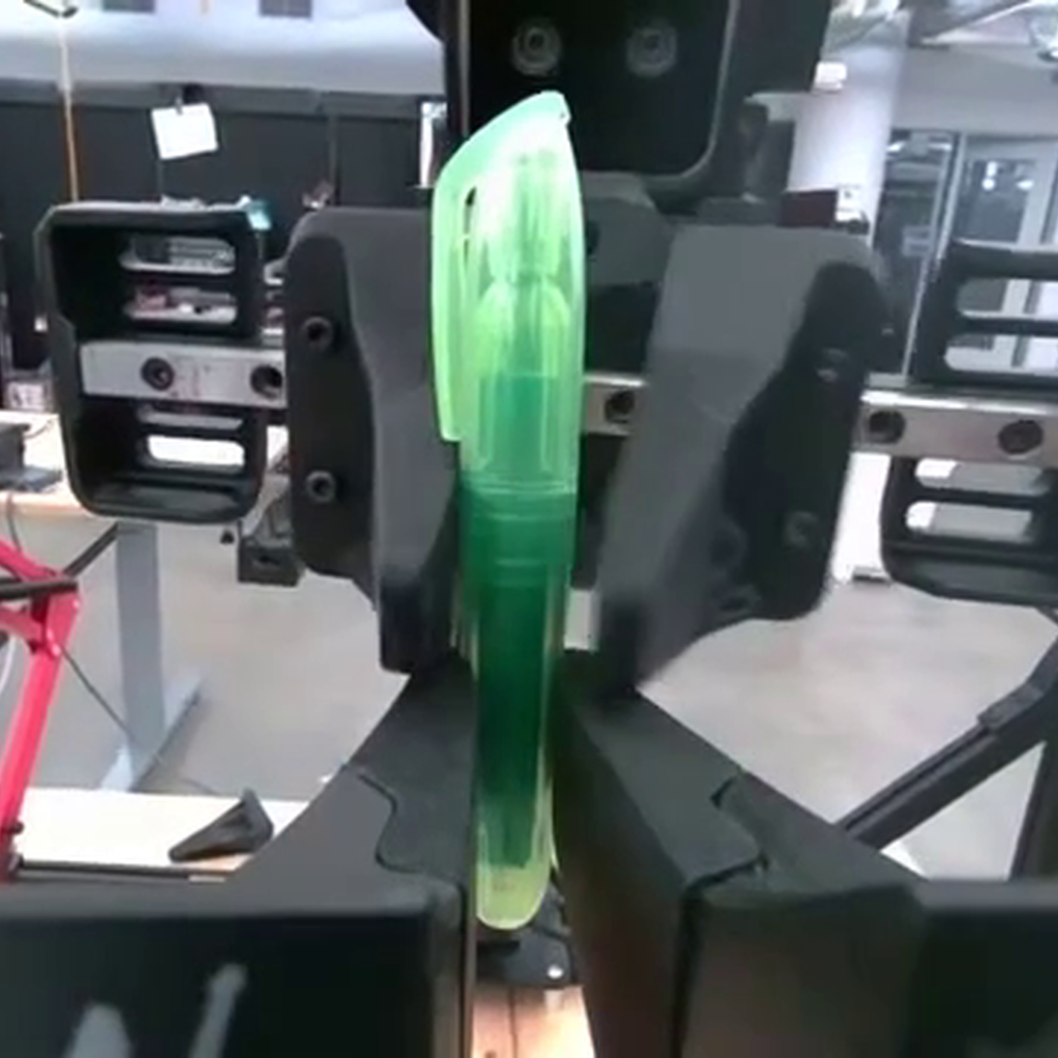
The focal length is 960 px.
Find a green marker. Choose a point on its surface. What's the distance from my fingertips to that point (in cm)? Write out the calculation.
Where the fingertips would meet: at (519, 703), depth ≈ 11.0 cm
Green marker: at (504, 207), depth ≈ 9.3 cm
Ahead = object depth - fingertip depth = 9.3 - 11.0 = -1.7 cm
Right of the fingertips ≈ -0.3 cm
Down from the fingertips ≈ -5.1 cm
Straight-line distance = √(ahead² + right² + down²) = √((-1.7)² + (-0.3)² + (-5.1)²) = 5.4 cm
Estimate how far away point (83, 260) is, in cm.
17.1
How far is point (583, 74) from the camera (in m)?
0.16
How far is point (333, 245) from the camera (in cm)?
14.4
